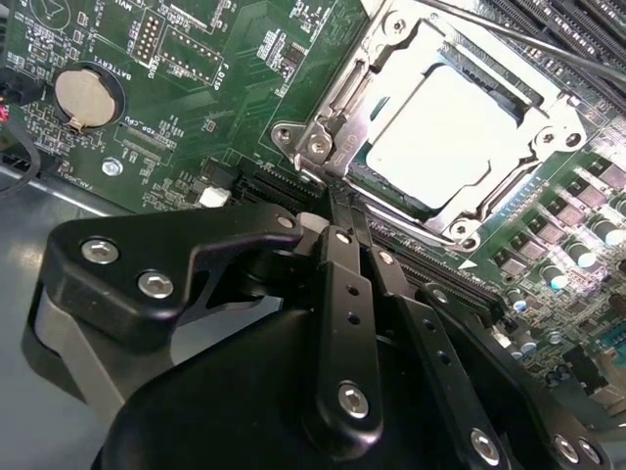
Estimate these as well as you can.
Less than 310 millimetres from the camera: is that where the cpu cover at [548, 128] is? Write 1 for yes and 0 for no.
1
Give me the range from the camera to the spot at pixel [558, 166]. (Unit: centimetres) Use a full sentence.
The spot at pixel [558, 166] sits 15.2 centimetres from the camera.
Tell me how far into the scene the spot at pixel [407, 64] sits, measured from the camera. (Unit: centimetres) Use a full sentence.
The camera is separated from the spot at pixel [407, 64] by 12.5 centimetres.
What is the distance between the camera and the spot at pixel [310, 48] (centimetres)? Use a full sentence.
The depth of the spot at pixel [310, 48] is 12.9 centimetres.
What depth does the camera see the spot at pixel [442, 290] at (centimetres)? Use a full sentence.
The distance between the lens and the spot at pixel [442, 290] is 12.3 centimetres.
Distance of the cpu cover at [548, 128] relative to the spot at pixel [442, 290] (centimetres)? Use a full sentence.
The Euclidean distance from the spot at pixel [442, 290] to the cpu cover at [548, 128] measures 7.1 centimetres.
